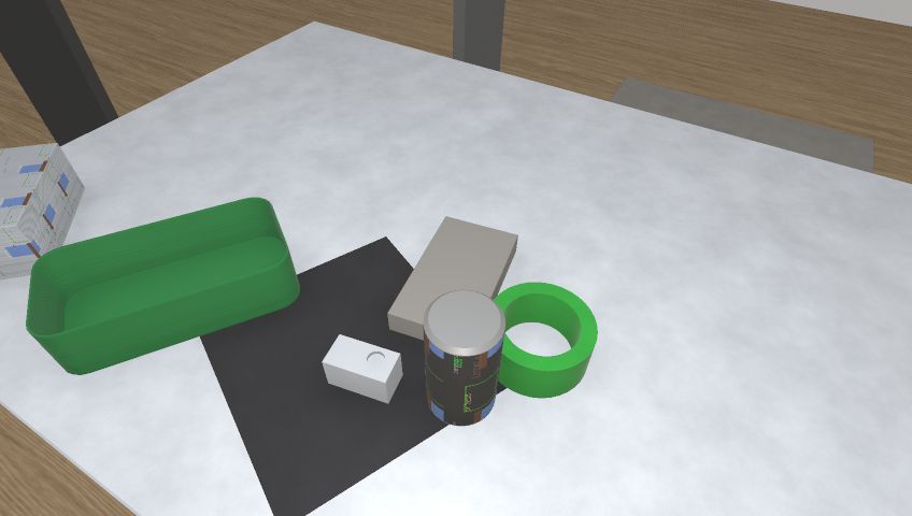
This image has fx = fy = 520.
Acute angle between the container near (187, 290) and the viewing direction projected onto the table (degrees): 63
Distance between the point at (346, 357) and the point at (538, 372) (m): 0.18
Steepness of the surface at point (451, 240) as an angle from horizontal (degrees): 0
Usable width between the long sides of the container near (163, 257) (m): 0.12
